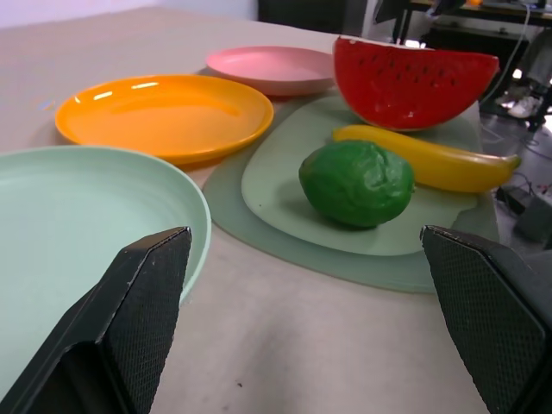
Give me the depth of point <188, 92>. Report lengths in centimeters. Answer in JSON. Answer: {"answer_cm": 38.1}
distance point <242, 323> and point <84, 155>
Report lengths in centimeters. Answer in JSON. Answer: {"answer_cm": 17.0}
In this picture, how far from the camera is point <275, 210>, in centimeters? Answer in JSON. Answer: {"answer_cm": 22.5}
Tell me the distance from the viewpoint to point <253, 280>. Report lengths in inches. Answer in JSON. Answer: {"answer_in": 7.2}
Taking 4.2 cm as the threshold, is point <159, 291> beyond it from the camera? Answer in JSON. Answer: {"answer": true}
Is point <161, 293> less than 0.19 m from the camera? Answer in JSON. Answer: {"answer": true}
